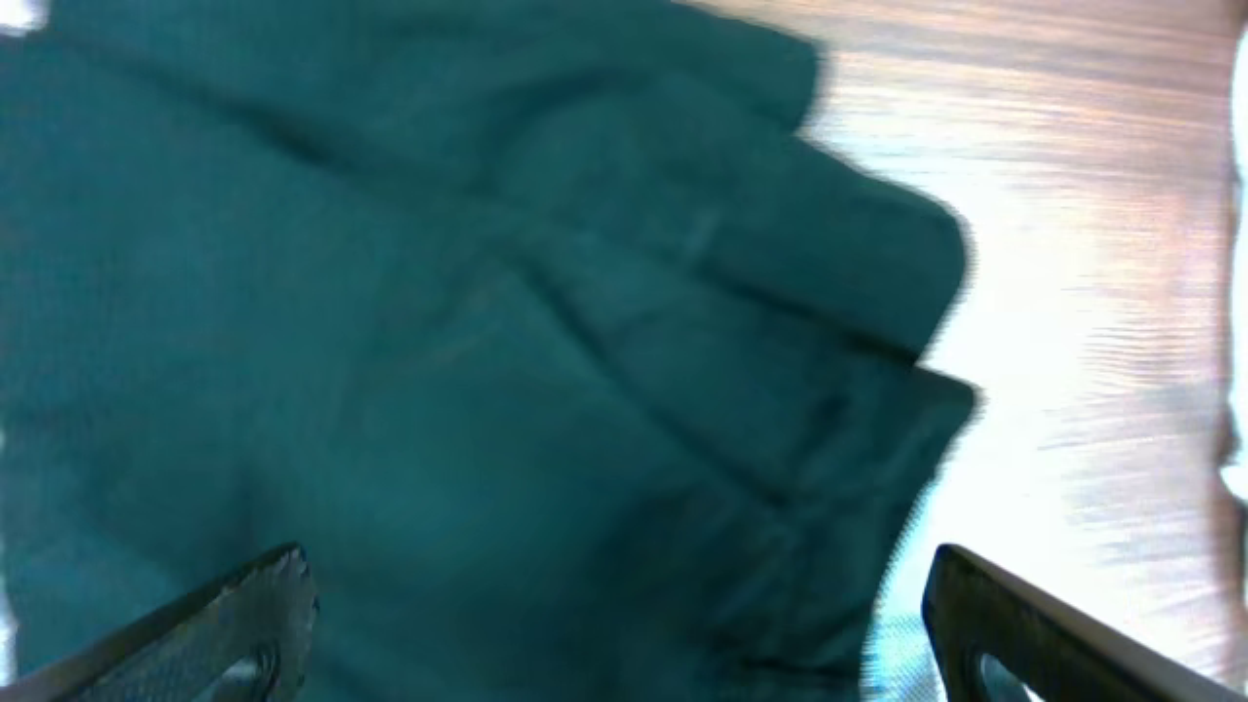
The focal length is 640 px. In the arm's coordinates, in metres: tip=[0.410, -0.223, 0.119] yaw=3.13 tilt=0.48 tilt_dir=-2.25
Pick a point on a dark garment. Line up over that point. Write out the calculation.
Dark garment: pixel (465, 314)
Where the gripper would land: (507, 420)
Error right in the picture: about -0.013 m
Error up in the picture: about 0.037 m
Picture right, in the arm's axes = (cos(yaw), sin(yaw)) = (cos(3.13), sin(3.13)) = (-1.000, 0.012)
Picture up, in the arm's axes = (-sin(yaw), cos(yaw)) = (-0.012, -1.000)
Move = error right * picture right + error up * picture up = -0.013 * (-1.000, 0.012) + 0.037 * (-0.012, -1.000) = (0.013, -0.037) m
Goal = tip + move = (0.410, -0.223) + (0.013, -0.037) = (0.423, -0.260) m
Distance to move = sqrt(0.013^2 + (-0.037)^2) = 0.039 m
Lined up to begin with (within 0.02 m)? 0.039 >= 0.02, so no
